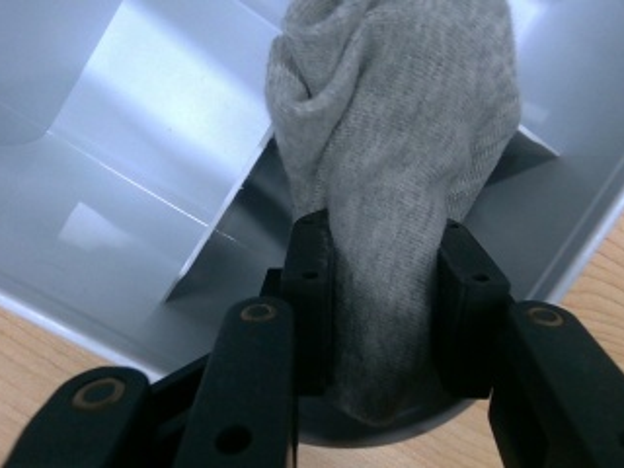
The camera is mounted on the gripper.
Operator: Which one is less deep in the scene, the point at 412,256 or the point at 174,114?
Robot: the point at 412,256
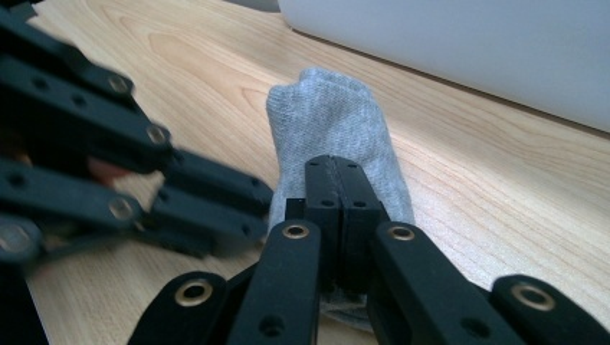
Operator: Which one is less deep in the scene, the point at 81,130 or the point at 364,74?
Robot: the point at 81,130
